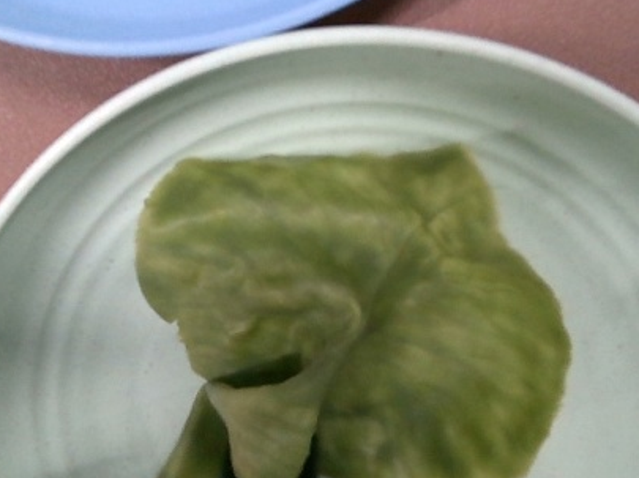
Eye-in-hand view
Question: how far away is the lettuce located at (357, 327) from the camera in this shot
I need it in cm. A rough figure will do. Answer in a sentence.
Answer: Measured from the camera, the lettuce located at (357, 327) is 14 cm away.

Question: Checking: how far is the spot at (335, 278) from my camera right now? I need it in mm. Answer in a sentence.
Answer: From where the picture was taken, the spot at (335, 278) is about 134 mm away.

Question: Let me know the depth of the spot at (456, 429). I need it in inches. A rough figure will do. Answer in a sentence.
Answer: The depth of the spot at (456, 429) is 6 in.

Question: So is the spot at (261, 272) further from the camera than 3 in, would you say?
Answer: yes

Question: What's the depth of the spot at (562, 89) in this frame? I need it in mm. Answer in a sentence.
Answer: From the lens, the spot at (562, 89) is about 120 mm away.

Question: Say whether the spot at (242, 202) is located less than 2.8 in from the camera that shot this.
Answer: no

